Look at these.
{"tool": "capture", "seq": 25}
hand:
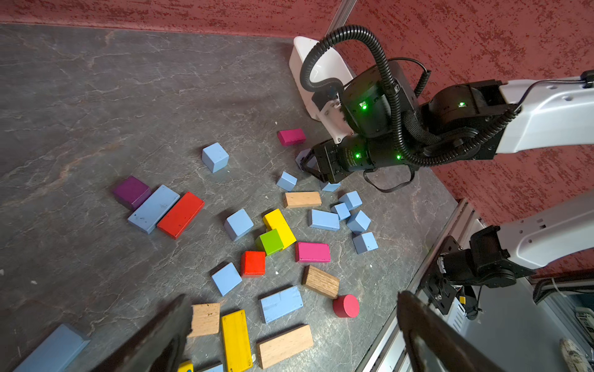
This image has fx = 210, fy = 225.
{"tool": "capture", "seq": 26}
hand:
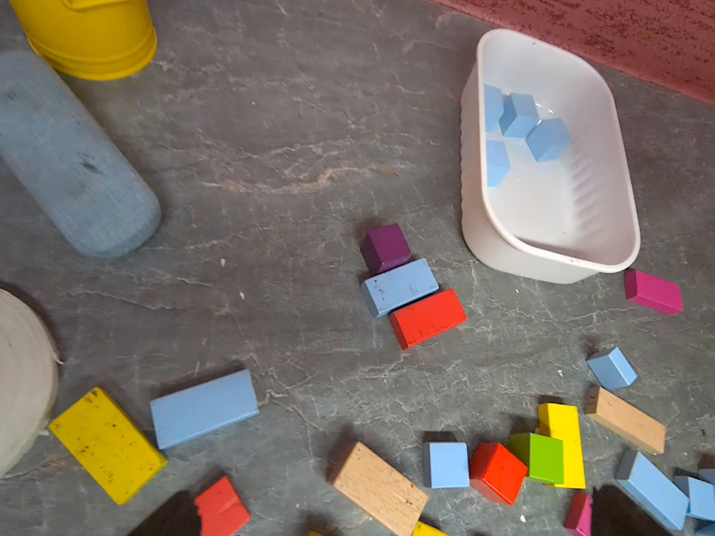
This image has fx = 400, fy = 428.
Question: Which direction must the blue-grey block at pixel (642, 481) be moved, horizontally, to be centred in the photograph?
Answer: Left.

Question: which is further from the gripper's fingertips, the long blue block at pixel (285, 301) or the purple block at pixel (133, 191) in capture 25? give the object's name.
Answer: The purple block.

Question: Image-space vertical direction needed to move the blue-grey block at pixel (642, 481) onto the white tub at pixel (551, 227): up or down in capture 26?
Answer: Up.

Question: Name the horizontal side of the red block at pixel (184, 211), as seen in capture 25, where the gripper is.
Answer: Right.

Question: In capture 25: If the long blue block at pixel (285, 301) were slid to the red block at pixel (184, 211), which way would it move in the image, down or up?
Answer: Up.

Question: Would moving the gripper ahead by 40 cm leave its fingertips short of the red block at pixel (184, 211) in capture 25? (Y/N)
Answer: N.

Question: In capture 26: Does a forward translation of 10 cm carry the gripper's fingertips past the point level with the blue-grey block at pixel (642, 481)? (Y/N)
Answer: N.

